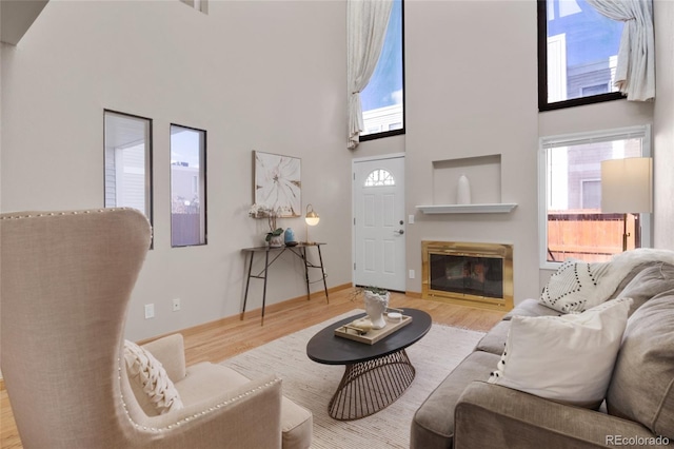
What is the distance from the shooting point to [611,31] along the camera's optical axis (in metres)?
3.73

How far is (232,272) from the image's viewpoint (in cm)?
384

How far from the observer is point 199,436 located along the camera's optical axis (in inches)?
36.9

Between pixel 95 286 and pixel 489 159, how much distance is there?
4527mm

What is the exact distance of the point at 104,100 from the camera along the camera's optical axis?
9.52ft

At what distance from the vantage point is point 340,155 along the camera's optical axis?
536 centimetres

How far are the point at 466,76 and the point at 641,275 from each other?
3441 mm

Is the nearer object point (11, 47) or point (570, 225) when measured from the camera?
point (11, 47)

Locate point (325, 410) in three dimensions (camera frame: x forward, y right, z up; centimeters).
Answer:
(211, -7, -114)

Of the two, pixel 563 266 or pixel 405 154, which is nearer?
pixel 563 266

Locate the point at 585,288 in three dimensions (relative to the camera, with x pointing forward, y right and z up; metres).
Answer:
(2.34, 1.68, -0.43)

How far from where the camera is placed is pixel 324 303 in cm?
468

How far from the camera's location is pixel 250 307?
403cm

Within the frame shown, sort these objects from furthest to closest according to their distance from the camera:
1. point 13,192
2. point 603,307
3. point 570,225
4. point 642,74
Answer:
point 570,225
point 642,74
point 13,192
point 603,307

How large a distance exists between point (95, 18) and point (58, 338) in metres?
3.20

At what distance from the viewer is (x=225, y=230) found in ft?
12.4

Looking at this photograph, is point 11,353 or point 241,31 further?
point 241,31

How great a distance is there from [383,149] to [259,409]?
468 cm

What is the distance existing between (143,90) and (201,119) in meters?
0.58

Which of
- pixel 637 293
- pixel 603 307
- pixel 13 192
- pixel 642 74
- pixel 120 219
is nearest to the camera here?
pixel 120 219

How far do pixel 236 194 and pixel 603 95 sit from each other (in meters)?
4.14

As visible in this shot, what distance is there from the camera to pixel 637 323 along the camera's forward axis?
45.7 inches

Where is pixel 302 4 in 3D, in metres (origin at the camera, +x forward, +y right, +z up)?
(4.71, -0.47, 3.00)
